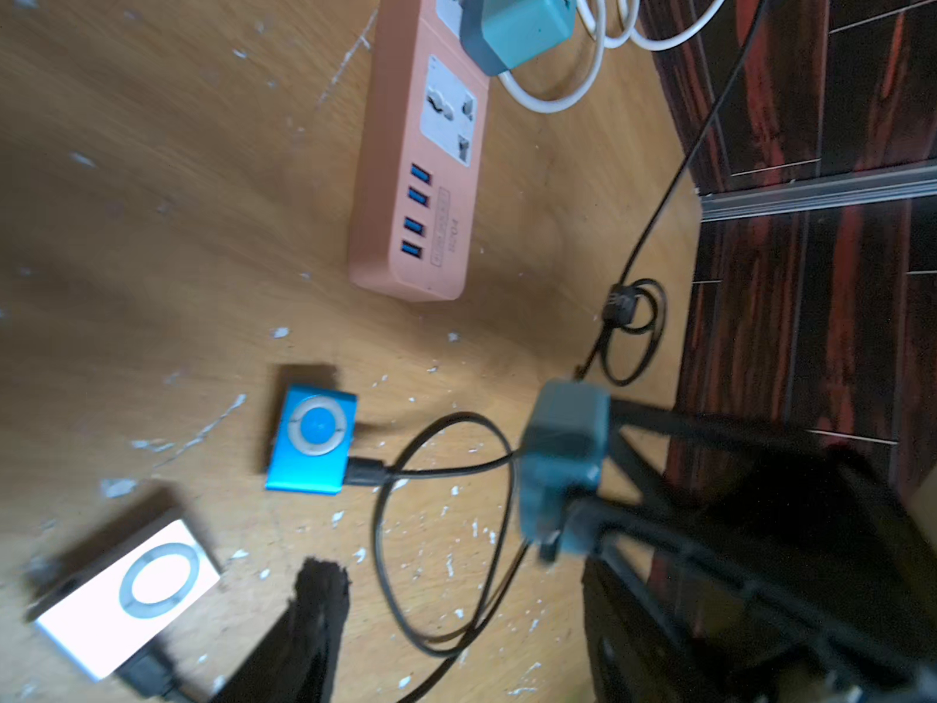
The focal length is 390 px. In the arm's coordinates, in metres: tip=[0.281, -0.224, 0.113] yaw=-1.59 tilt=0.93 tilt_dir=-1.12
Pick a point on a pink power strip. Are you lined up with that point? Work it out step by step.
Pink power strip: pixel (428, 89)
Going straight down, the gripper lands at: (279, 481)
Error right in the image ≈ 0.063 m
Error up in the image ≈ 0.152 m
Image right, in the arm's axes = (cos(yaw), sin(yaw)) = (cos(-1.59), sin(-1.59)) = (-0.019, -1.000)
Image up, in the arm's axes = (-sin(yaw), cos(yaw)) = (1.000, -0.019)
Move = error right * image right + error up * image up = 0.063 * (-0.019, -1.000) + 0.152 * (1.000, -0.019) = (0.151, -0.066) m
Goal = tip + move = (0.281, -0.224) + (0.151, -0.066) = (0.432, -0.290) m
Distance to move = sqrt(0.151^2 + (-0.066)^2) = 0.165 m
Lined up (within 0.02 m)? 0.165 >= 0.02, so no
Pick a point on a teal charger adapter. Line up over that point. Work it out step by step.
Teal charger adapter: pixel (510, 30)
Going straight down, the gripper lands at: (279, 481)
Error right in the image ≈ 0.088 m
Error up in the image ≈ 0.176 m
Image right, in the arm's axes = (cos(yaw), sin(yaw)) = (cos(-1.59), sin(-1.59)) = (-0.019, -1.000)
Image up, in the arm's axes = (-sin(yaw), cos(yaw)) = (1.000, -0.019)
Move = error right * image right + error up * image up = 0.088 * (-0.019, -1.000) + 0.176 * (1.000, -0.019) = (0.174, -0.091) m
Goal = tip + move = (0.281, -0.224) + (0.174, -0.091) = (0.455, -0.315) m
Distance to move = sqrt(0.174^2 + (-0.091)^2) = 0.196 m
Already lined up (within 0.02 m)? 0.196 >= 0.02, so no
